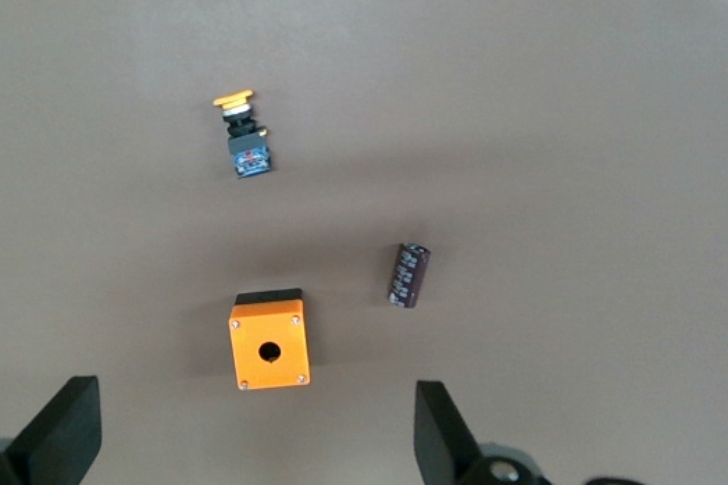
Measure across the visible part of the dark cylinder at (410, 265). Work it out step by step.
Actual span: about 6.6 cm
Opposite edges: (400, 306), (416, 244)
Span in pixels = sqrt((416 - 400)^2 + (306 - 244)^2) = 64 px
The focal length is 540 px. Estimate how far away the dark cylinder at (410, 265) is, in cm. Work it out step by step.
Distance from the camera = focal length * actual span / span in pixels = 540 * 6.6 / 64 = 55.7 cm
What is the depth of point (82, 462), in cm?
13.8
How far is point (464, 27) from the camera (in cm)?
51.1
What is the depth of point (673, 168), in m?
0.542
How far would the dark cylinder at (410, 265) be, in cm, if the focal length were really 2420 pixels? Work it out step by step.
Distance from the camera = focal length * actual span / span in pixels = 2420 * 6.6 / 64 = 249.6 cm
